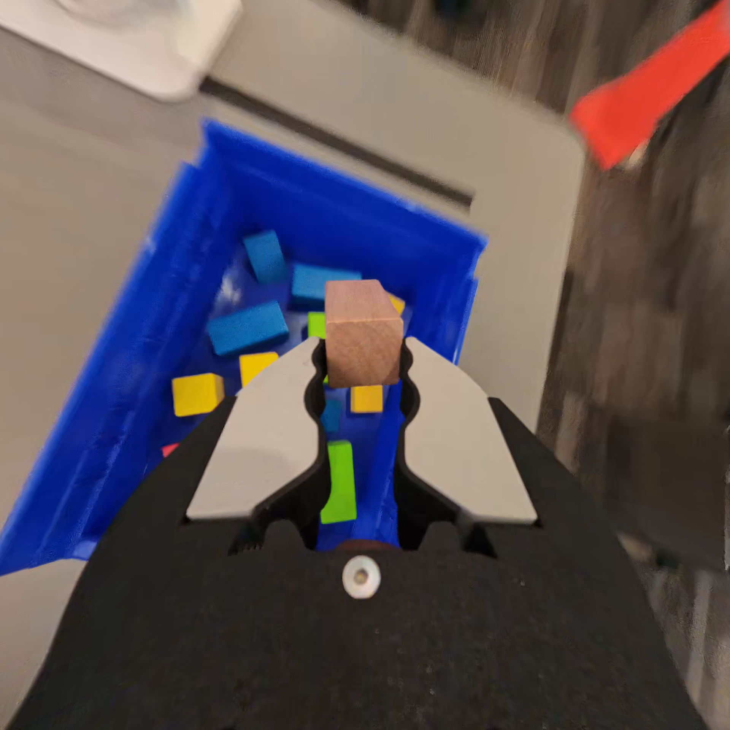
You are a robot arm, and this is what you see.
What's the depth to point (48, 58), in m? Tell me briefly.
The distance from the camera to point (48, 58) is 0.28 m.
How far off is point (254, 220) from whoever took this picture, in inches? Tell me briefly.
Point (254, 220) is at a depth of 11 in.
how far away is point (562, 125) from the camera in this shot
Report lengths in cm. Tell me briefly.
Relative to the camera, point (562, 125) sits at a depth of 40 cm.
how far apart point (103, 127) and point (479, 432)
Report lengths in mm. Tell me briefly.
A straight line from point (103, 127) to point (479, 432) would be 413 mm long.
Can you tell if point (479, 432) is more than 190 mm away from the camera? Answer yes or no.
No
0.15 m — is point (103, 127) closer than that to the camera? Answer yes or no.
No
